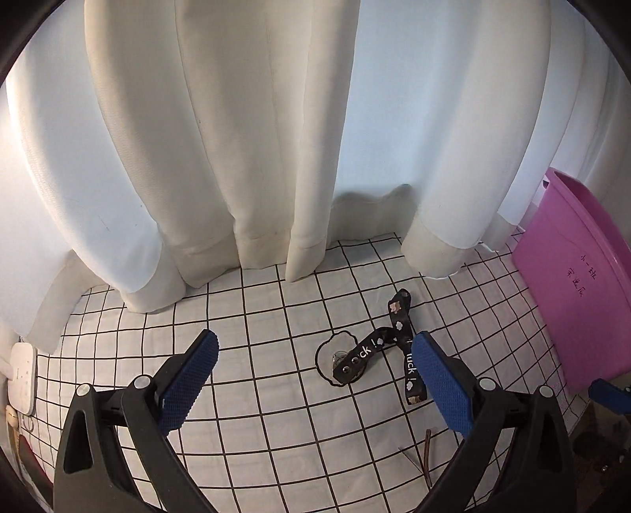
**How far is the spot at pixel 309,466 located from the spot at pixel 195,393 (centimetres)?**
The distance is about 17.0 centimetres.

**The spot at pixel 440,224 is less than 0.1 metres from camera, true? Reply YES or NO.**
NO.

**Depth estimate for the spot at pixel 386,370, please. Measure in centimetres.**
Maybe 23.5 centimetres.

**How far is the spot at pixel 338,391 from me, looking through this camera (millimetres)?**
About 221 millimetres.

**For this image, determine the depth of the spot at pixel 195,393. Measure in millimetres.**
The depth is 80 millimetres.

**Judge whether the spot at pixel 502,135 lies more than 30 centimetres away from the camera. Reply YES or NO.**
NO.

